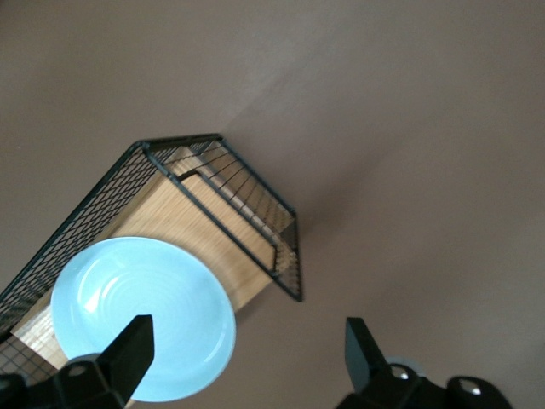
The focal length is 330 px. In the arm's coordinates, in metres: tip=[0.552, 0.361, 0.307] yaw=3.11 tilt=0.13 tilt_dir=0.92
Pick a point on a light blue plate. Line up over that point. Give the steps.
Light blue plate: pixel (174, 298)
Going straight down, the gripper lands at: (266, 266)
Offset right in the image ~ -0.096 m
Offset up in the image ~ -0.062 m
Image right, in the arm's axes = (cos(yaw), sin(yaw)) = (cos(3.11), sin(3.11)) = (-1.000, 0.032)
Image up, in the arm's axes = (-sin(yaw), cos(yaw)) = (-0.032, -1.000)
Move = offset right * image right + offset up * image up = -0.096 * (-1.000, 0.032) + (-0.062) * (-0.032, -1.000) = (0.098, 0.059) m
Target = tip + move = (0.552, 0.361) + (0.098, 0.059) = (0.650, 0.420) m
Distance to move = sqrt(0.098**2 + 0.059**2) = 0.114 m
Lined up already (within 0.02 m)? 0.114 >= 0.02, so no
